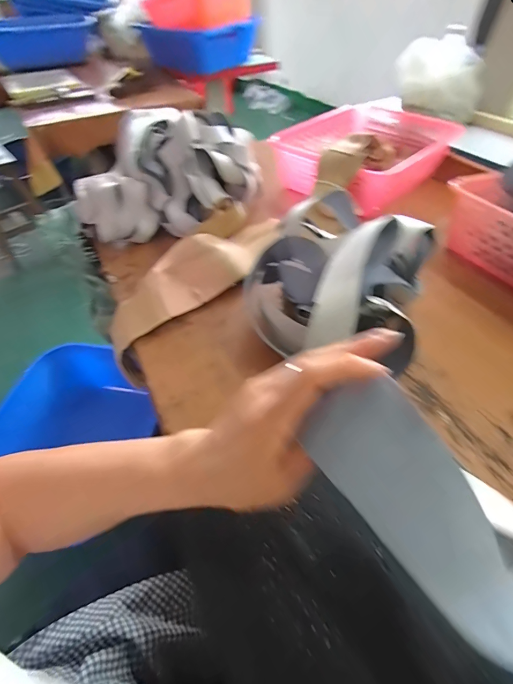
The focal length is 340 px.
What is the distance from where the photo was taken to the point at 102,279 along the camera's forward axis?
2.308 feet

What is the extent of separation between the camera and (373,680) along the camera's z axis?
35.2 cm

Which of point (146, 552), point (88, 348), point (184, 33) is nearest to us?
point (146, 552)

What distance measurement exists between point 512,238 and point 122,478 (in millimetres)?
666

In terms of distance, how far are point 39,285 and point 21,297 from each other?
0.10 metres

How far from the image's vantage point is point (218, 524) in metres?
0.47

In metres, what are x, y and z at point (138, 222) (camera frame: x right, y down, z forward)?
(-0.242, -0.245, 0.699)

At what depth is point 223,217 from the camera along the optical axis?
0.67 metres

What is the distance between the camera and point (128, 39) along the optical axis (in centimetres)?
150.9

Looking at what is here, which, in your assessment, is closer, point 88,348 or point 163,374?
point 163,374

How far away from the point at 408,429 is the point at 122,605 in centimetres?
38.1

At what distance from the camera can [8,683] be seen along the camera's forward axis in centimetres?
18.8

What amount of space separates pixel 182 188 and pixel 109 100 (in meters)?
1.05

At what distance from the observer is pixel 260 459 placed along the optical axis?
212mm

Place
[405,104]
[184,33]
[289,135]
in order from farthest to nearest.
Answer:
[184,33], [405,104], [289,135]

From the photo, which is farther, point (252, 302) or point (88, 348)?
point (88, 348)

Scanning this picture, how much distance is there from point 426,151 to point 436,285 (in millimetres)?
342

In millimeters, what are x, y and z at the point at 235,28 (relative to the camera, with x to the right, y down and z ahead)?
(-85, -1230, 1331)

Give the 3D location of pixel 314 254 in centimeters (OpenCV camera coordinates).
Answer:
(8.2, -12.3, 48.2)

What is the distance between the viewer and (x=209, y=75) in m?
1.49

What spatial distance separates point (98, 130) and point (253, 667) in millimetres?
1592

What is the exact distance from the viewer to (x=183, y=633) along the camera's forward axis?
38.3cm

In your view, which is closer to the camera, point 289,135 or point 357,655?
point 357,655
